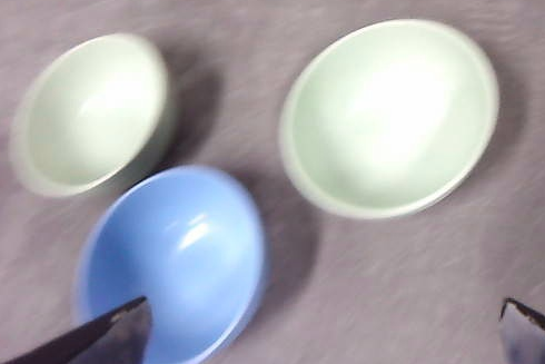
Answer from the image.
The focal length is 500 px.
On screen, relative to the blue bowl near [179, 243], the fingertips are lower.
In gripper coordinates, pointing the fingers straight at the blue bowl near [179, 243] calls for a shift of 0.12 metres left and 0.09 metres down.
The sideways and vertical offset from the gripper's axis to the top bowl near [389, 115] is 0.05 metres right and 0.01 metres up.
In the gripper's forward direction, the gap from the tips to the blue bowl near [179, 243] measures 0.25 metres.
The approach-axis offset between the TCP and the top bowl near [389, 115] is 0.26 metres.
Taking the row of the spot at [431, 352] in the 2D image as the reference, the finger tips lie above it.
